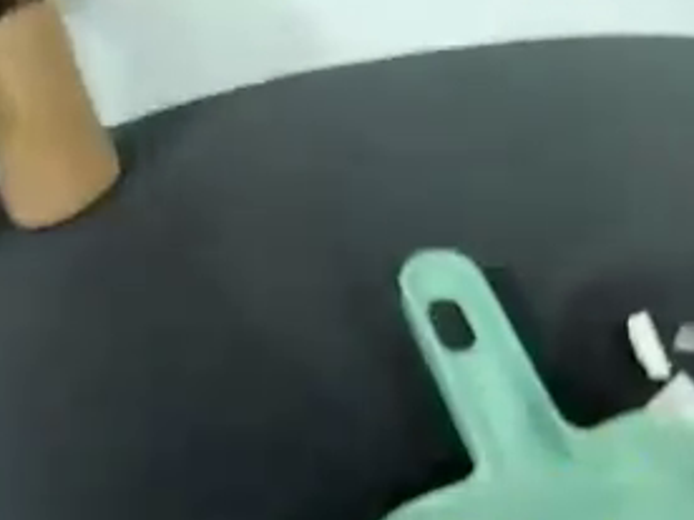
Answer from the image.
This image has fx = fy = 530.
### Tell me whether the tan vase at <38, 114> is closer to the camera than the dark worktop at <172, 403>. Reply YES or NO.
NO

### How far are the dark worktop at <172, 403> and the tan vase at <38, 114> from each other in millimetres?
206 millimeters or so.

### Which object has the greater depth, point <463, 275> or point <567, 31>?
That would be point <567, 31>.

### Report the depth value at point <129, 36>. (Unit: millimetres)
401 millimeters from the camera.

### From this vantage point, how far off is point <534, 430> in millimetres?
I'd estimate 141 millimeters.

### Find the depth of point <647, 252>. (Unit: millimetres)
Its depth is about 243 millimeters.

